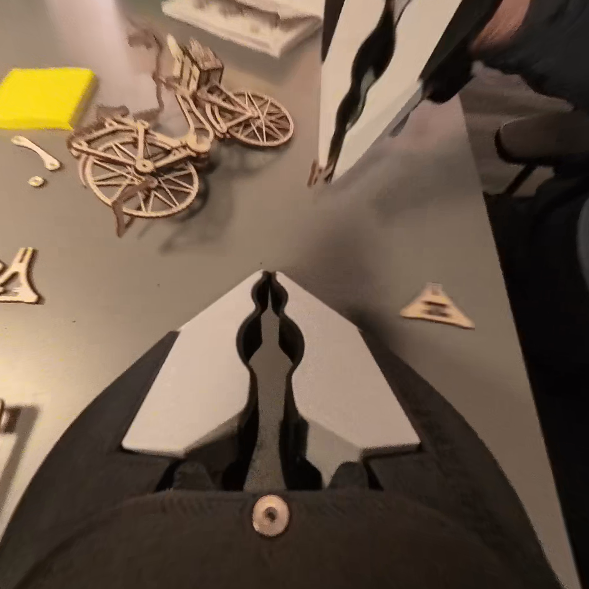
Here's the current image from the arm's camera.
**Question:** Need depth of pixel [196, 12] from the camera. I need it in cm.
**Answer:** 35.0

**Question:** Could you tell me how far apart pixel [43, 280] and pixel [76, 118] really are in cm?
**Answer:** 16.4

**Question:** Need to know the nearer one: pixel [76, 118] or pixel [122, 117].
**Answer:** pixel [122, 117]

